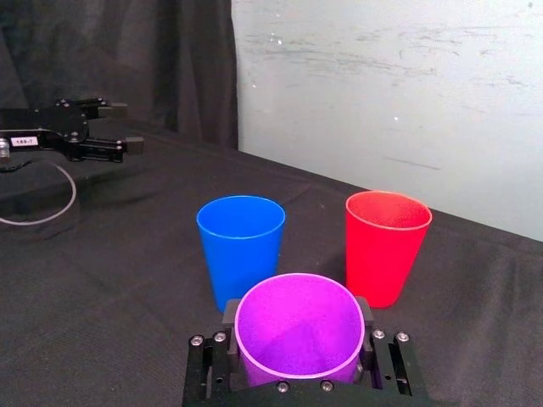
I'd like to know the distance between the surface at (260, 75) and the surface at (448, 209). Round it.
57cm

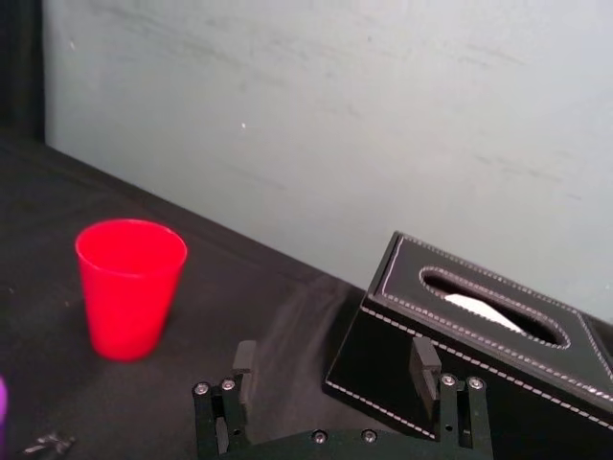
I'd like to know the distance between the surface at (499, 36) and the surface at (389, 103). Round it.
18cm

